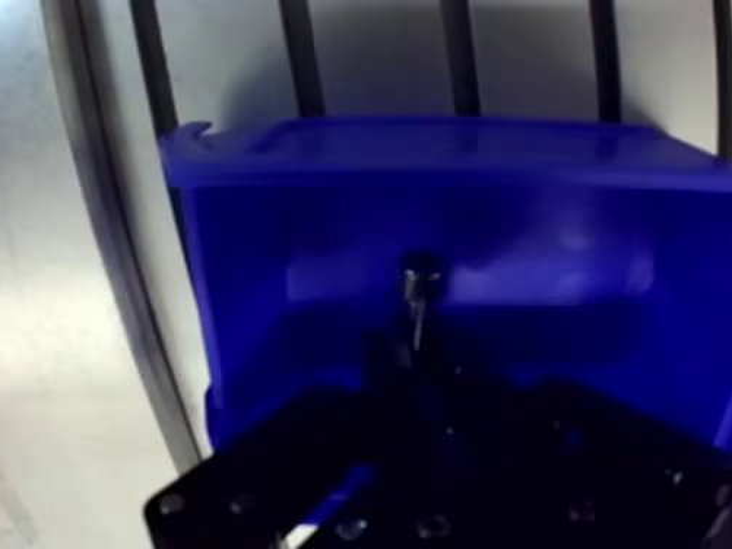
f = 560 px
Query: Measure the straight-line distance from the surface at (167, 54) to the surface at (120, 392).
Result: 5.2 inches
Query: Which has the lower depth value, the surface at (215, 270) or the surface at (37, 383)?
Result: the surface at (215, 270)
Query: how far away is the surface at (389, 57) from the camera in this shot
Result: 6.6 inches
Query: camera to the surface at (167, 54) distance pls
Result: 6.6 inches
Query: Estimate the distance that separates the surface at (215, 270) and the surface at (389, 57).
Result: 3.3 inches
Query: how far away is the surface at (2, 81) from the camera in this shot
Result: 6.2 inches
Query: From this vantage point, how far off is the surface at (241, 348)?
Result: 7.1 inches
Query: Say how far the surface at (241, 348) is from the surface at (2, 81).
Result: 5.0 inches
